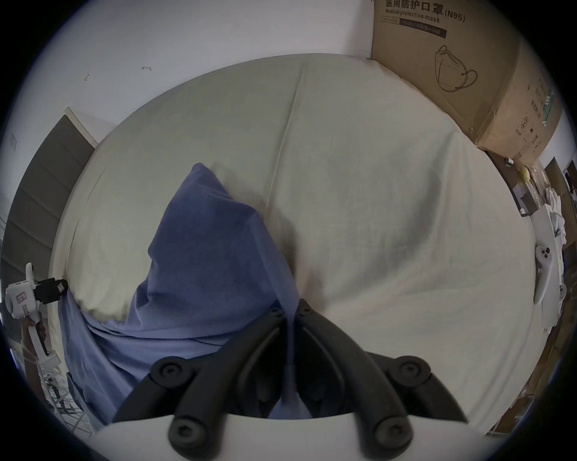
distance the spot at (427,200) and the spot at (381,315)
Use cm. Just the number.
13
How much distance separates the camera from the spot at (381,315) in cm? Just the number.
11
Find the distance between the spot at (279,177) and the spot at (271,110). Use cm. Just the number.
14
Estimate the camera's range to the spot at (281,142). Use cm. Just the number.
18
